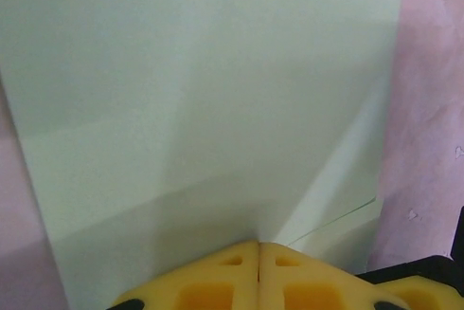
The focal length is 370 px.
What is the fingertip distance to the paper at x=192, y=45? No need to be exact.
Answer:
~6 centimeters
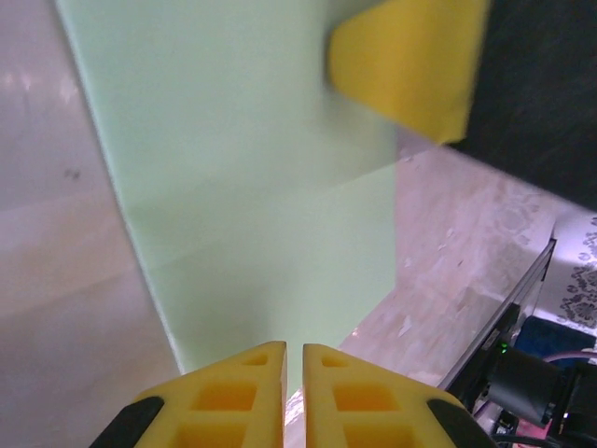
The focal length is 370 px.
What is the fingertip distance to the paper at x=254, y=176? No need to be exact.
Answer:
~5 centimeters
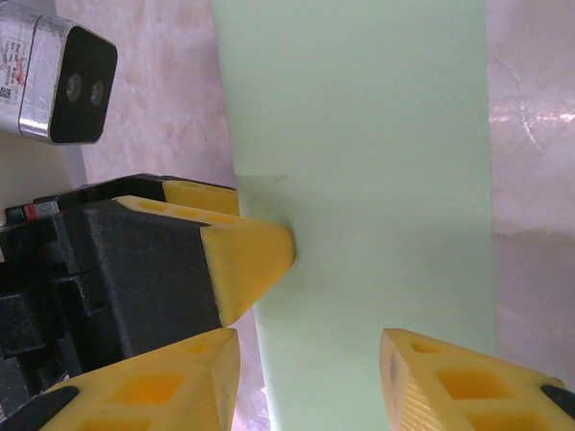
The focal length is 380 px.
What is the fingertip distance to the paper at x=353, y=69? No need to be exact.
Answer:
~9 centimeters
